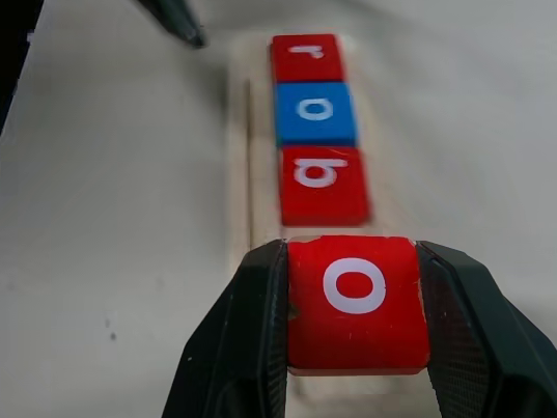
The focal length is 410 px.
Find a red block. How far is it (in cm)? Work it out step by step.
Pixel: (356, 312)
Opposite edges: (358, 237), (358, 374)
Size in the image = 374 - 237 = 137 px
Physical size ~ 3.0 cm
Depth = focal length * physical size / size in the image = 410 * 3.0 / 137 = 9.0 cm
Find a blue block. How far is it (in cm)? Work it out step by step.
Pixel: (312, 110)
Opposite edges: (275, 114), (353, 114)
Size in the image = 353 - 275 = 78 px
Physical size ~ 3.0 cm
Depth = focal length * physical size / size in the image = 410 * 3.0 / 78 = 15.8 cm
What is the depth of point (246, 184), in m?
0.147
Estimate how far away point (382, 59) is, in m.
0.190
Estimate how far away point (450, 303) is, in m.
0.075
